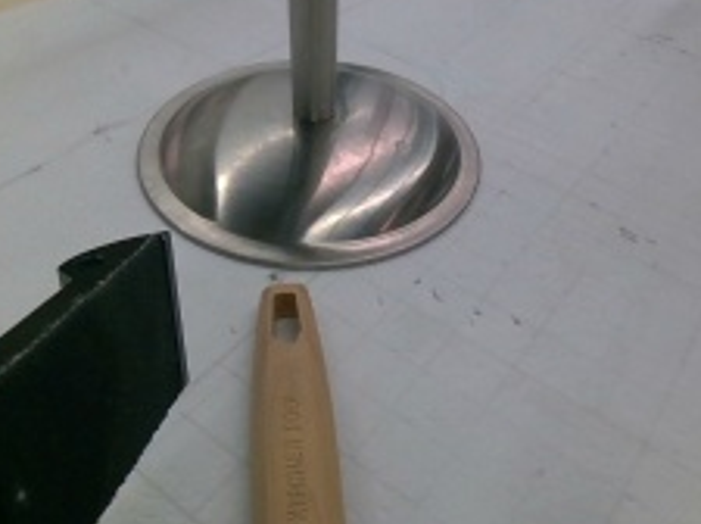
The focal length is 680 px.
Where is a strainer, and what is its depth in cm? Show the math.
Location: (300, 453)
Endpoints: (253, 444), (334, 442)
Size in the image = sqrt((334 - 253)**2 + (444 - 442)**2) = 81 px
Real size ~ 2.2 cm
Depth = focal length * real size / size in the image = 680 * 2.2 / 81 = 18.5 cm
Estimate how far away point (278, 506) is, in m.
0.17
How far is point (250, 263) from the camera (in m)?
0.25
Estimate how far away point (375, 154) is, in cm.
29.7
